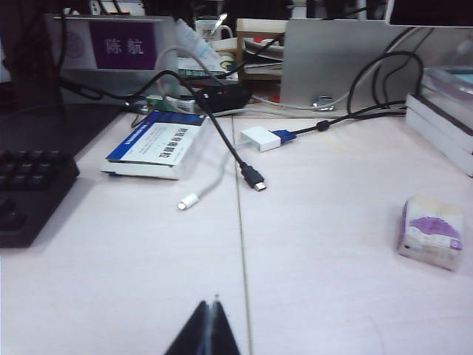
**fingers to the white adapter how far**
43.4cm

**how much to nudge the hand left or right for the keyboard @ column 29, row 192**
21.1cm left

**Please report the distance between the lens and the long flat white-and-blue packet.**
46.5cm

**Left or right: where is the long flat white-and-blue packet relative to the jaws?**
left

**What is the depth gap between the gripper fingertips and the keyboard, along the approach direction only?**
22.8cm

**Tell me whether the jaws would still fall short of the white plug once pushed 10cm along their axis.**
yes

